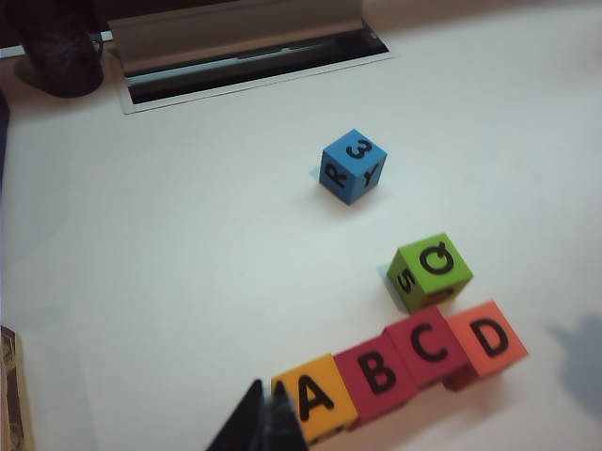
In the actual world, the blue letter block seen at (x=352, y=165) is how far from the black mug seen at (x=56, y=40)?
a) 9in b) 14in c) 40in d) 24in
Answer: b
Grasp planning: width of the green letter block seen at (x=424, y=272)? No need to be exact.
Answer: 3in
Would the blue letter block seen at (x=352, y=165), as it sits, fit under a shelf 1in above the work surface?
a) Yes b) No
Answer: b
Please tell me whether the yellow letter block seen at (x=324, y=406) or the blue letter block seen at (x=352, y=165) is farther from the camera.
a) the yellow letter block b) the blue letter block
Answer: b
